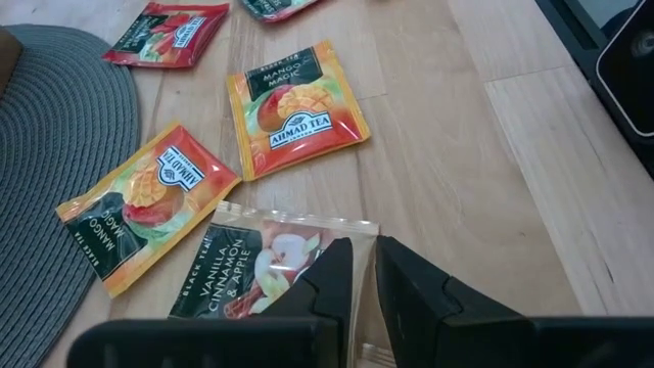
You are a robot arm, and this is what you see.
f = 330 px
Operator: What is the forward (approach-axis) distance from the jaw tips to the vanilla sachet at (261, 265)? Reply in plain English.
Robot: Along the gripper's pointing direction, the vanilla sachet at (261, 265) lies ahead of the fingertips by 2.0 centimetres.
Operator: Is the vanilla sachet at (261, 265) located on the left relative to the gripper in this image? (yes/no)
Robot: yes
